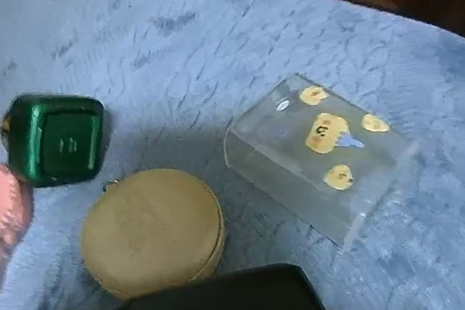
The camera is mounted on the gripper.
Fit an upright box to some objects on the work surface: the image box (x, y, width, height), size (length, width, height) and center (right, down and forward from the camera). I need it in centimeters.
clear plastic box: [224, 75, 192, 173], [5.9, 4.4, 2.7], [3.3, 0.2, 15.6] cm

